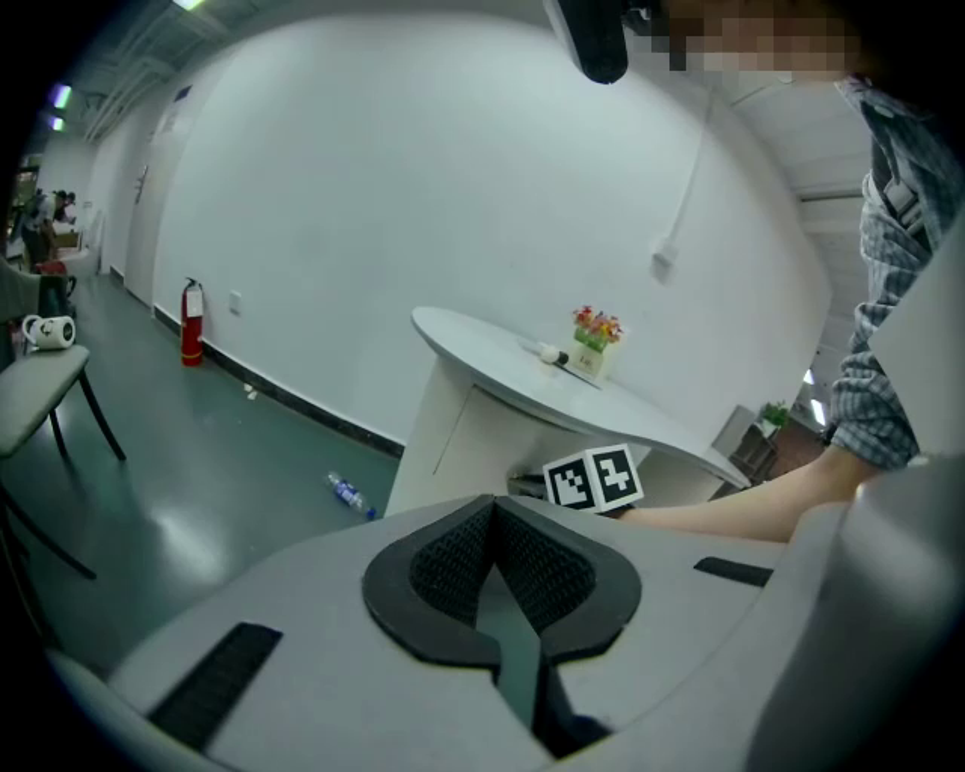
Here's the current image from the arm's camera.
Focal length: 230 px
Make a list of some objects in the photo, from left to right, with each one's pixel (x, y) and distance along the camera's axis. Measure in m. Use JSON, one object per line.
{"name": "clear plastic bottle", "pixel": [340, 487], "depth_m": 0.708}
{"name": "flower pot", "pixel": [590, 356], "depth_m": 0.626}
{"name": "white cube with markers", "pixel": [593, 480], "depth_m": 0.197}
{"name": "green potted plant", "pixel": [596, 333], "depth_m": 0.591}

